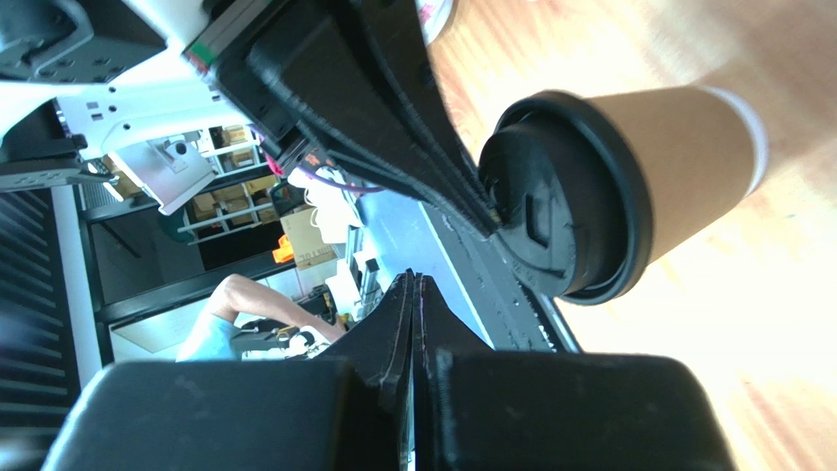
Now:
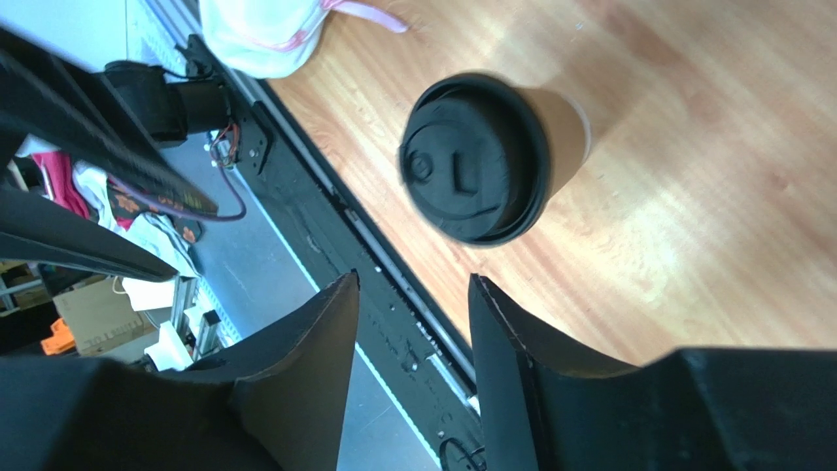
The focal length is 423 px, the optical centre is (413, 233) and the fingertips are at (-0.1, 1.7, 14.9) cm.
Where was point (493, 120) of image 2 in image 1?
[564, 172]
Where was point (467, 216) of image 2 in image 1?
[538, 268]
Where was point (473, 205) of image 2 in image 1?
[545, 260]
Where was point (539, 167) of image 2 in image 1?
[629, 232]
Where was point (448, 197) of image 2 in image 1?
[522, 239]
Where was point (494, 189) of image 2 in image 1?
[563, 253]
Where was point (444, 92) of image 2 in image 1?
[524, 115]
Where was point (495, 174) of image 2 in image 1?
[564, 239]
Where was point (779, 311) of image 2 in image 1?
out of view
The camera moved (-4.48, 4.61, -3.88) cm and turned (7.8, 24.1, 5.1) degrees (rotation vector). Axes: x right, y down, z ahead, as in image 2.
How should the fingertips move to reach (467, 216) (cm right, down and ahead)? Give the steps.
In image 1: (538, 268)
Lens distortion: small
With the camera's turn undone = (538, 268) rotated by (-7.8, -24.1, -5.1) degrees = (362, 322)
Shift in y = 322 - 216 = 106 px
Pixels from centre = 322 - 233 = 89 px
Depth = (focal length * move down - pixels from centre * move ahead) / shift = (423 * 4.61 - 89 * (-3.88)) / 106 = (1950.03 - (-345.32)) / 106 = 2295.35 / 106 = 21.7 cm
Right of the camera = (x - centre x) * depth / focal length = (467 - 413) * 21.7 / 423 = 2.8 cm
Down from the camera = (y - centre y) * depth / focal length = (216 - 233) * 21.7 / 423 = -0.9 cm
From the fingertips = (right, down, depth) - fingertips = (2.8, -0.9, 21.7) - (-0.1, 1.7, 14.9) = (2.9, -2.6, 6.8) cm
Is that point where the fingertips would close? no
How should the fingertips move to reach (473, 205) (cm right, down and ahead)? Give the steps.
In image 1: (545, 260)
Lens distortion: small
With the camera's turn undone = (545, 260) rotated by (-7.8, -24.1, -5.1) degrees = (368, 313)
Shift in y = 313 - 205 = 108 px
Pixels from centre = 313 - 233 = 80 px
Depth = (focal length * move down - pixels from centre * move ahead) / shift = (423 * 4.61 - 80 * (-3.88)) / 108 = (1950.03 - (-310.4)) / 108 = 2260.43 / 108 = 20.9 cm
Right of the camera = (x - centre x) * depth / focal length = (473 - 413) * 20.9 / 423 = 3.0 cm
Down from the camera = (y - centre y) * depth / focal length = (205 - 233) * 20.9 / 423 = -1.4 cm
From the fingertips = (right, down, depth) - fingertips = (3.0, -1.4, 20.9) - (-0.1, 1.7, 14.9) = (3.1, -3.1, 6.0) cm
Is that point where the fingertips would close? no
